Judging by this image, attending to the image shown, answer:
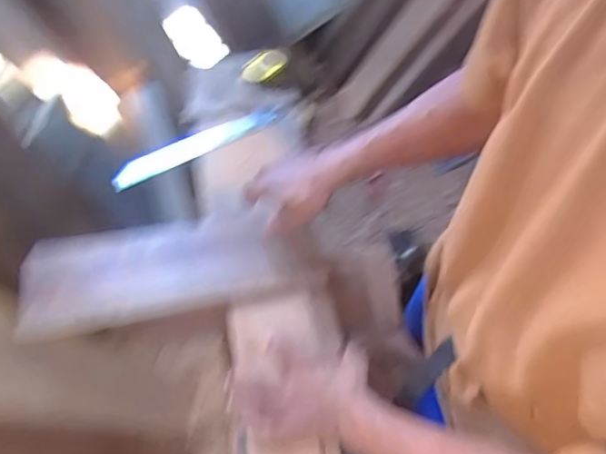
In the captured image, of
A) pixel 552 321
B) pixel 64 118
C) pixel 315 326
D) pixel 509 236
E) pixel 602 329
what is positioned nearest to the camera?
pixel 602 329

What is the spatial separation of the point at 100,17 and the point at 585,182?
1.24 meters

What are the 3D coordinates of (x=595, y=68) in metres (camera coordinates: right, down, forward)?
(0.145, -0.078, 0.256)

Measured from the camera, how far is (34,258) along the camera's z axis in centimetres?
71.2

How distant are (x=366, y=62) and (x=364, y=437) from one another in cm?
132.8

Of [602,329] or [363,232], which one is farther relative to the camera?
[363,232]

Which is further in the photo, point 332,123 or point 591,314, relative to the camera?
point 332,123

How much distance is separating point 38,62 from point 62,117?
0.371ft

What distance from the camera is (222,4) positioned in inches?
60.10

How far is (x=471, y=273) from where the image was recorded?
1.439ft

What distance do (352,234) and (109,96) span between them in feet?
2.38

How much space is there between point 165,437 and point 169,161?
570mm

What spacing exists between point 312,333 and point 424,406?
17.7cm

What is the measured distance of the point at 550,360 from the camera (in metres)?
0.33

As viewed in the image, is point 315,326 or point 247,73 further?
point 247,73

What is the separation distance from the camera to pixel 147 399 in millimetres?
1043

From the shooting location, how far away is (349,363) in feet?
2.03

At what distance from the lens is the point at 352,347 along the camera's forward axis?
64.0 cm

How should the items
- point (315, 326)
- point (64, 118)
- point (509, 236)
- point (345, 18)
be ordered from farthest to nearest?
point (345, 18) > point (64, 118) > point (315, 326) > point (509, 236)

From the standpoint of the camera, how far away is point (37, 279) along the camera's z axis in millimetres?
699

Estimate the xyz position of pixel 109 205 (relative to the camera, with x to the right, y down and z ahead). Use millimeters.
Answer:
(-393, -43, 1070)

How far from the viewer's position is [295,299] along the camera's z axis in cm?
69.3

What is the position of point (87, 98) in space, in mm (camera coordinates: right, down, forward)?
(-440, -263, 1076)
